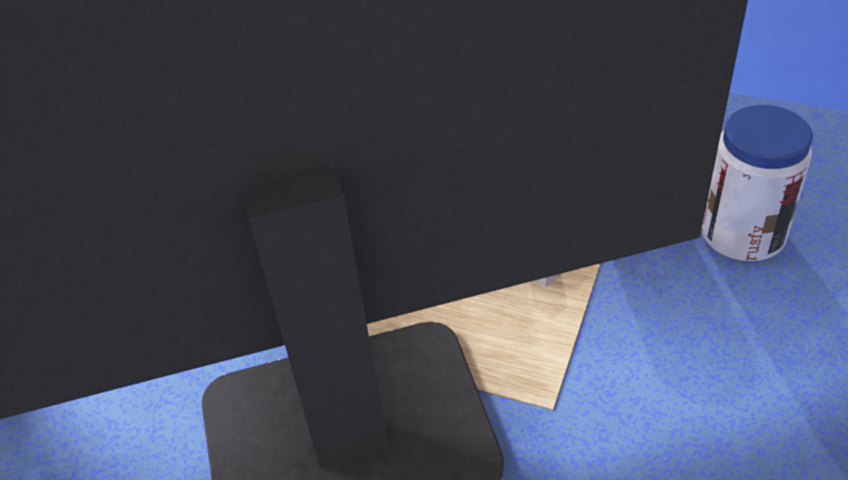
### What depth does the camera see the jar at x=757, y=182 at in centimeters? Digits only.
78.0

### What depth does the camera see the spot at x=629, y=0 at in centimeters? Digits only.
52.8

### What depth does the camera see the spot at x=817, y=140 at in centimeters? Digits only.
96.0

